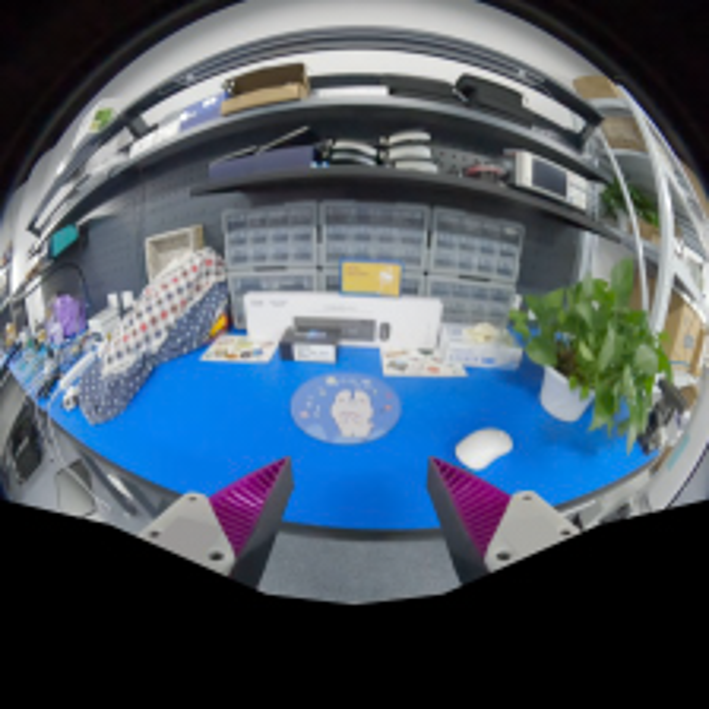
Prompt: Is distance camera to the white mouse seen at column 482, row 451 smaller than 50 centimeters? Write 1 for yes and 0 for no.
Response: 1

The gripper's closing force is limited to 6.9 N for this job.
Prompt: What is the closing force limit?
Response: 6.9 N

Prompt: Depth-wise, how much farther is the spot at pixel column 169, row 232 than the blue table cover seen at column 223, row 413, in cm? Roughly is fine.
Response: 33 centimeters

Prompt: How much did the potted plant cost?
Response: I can't tell the plant's price from a photo.

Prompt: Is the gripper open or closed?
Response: It is open.

Prompt: closest to cam between the potted green plant seen at column 590, row 343 and the spot at pixel column 523, row 257?
Response: the potted green plant seen at column 590, row 343

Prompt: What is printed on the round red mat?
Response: The round mat isn't red; it is a bluish-grey with a white cartoon character on it.

